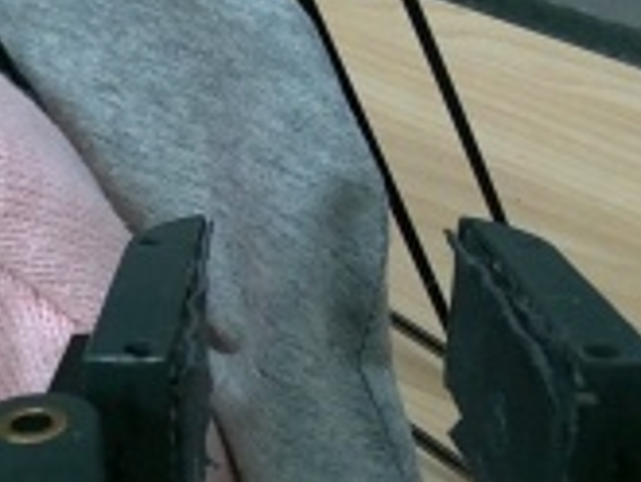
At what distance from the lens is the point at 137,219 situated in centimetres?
12.9

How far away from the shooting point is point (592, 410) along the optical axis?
2.91 inches

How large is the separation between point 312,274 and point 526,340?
0.044m

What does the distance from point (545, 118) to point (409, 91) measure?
0.195 ft

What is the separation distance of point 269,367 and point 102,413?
5.7 cm

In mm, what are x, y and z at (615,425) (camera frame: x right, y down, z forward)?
(25, 16, 74)

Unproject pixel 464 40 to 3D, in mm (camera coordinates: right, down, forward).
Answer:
(67, -94, 402)

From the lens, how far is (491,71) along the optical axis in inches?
15.22

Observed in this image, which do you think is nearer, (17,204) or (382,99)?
(17,204)

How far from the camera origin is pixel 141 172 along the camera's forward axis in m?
0.132

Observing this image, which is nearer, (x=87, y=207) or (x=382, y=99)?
(x=87, y=207)

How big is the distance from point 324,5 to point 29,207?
1.108 ft

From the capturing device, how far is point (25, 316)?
0.361ft

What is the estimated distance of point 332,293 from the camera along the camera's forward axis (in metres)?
0.125

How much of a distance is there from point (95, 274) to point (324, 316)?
0.111ft

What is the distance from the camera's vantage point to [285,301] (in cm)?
12.4

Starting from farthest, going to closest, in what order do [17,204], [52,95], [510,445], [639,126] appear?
[639,126] → [52,95] → [17,204] → [510,445]

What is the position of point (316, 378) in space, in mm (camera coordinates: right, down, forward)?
(-1, 20, 126)

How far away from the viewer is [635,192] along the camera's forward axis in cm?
33.5

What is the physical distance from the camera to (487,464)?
0.313 feet

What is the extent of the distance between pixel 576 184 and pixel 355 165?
0.775ft

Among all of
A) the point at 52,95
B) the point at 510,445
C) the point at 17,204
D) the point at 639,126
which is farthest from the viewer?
the point at 639,126
